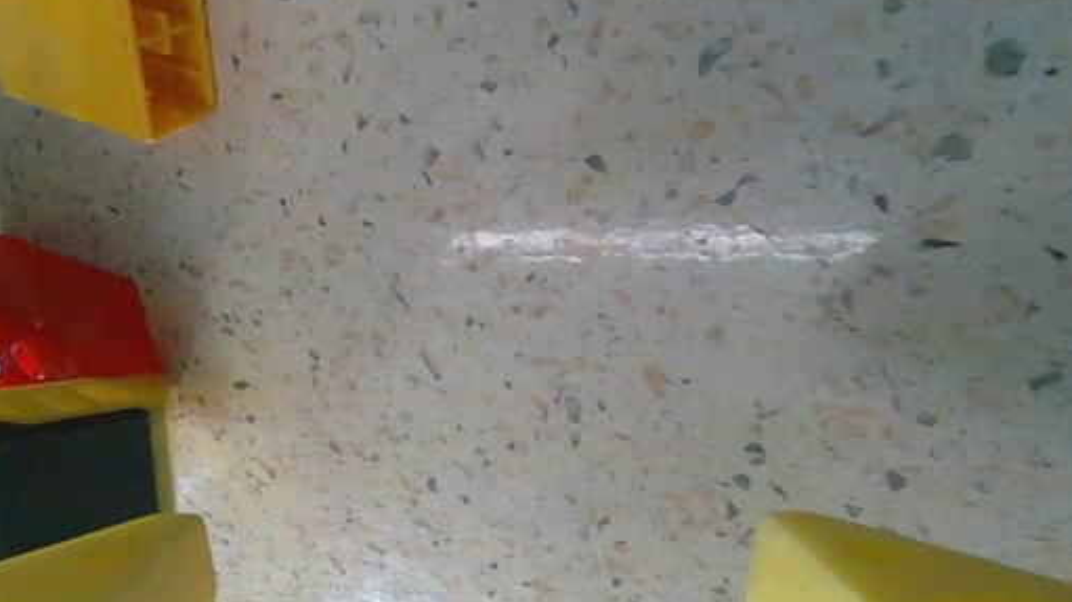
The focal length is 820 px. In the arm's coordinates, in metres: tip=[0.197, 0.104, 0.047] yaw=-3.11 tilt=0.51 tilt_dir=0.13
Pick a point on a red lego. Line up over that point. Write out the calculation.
Red lego: at (55, 313)
Going straight down, the gripper lands at: (608, 360)
Gap right in the image ≈ -0.122 m
Gap up in the image ≈ -0.022 m, ignoring height (the point only appears above the landing spot because of the viewpoint)
Image right, in the arm's axes = (cos(yaw), sin(yaw)) = (cos(-3.11), sin(-3.11)) = (-1.000, -0.032)
Image up, in the arm's axes = (-sin(yaw), cos(yaw)) = (0.032, -1.000)
Move = gap right × image right + gap up × image up = -0.122 × (-1.000, -0.032) + (-0.022) × (0.032, -1.000) = (0.121, 0.026) m
Goal = tip + move = (0.197, 0.104) + (0.121, 0.026) = (0.318, 0.130) m
Distance to move = √(0.121² + 0.026²) = 0.124 m
Lined up before the move (within 0.02 m)? 0.124 ≥ 0.02, so no
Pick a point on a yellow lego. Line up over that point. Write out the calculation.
Yellow lego: at (87, 7)
Going straight down, the gripper lands at: (608, 360)
Gap right in the image ≈ -0.079 m
Gap up in the image ≈ 0.049 m
Image right, in the arm's axes = (cos(yaw), sin(yaw)) = (cos(-3.11), sin(-3.11)) = (-1.000, -0.032)
Image up, in the arm's axes = (-sin(yaw), cos(yaw)) = (0.032, -1.000)
Move = gap right × image right + gap up × image up = -0.079 × (-1.000, -0.032) + 0.049 × (0.032, -1.000) = (0.081, -0.046) m
Goal = tip + move = (0.197, 0.104) + (0.081, -0.046) = (0.278, 0.058) m
Distance to move = √(0.081² + (-0.046)²) = 0.093 m
Lined up before the move (within 0.02 m)? 0.093 ≥ 0.02, so no
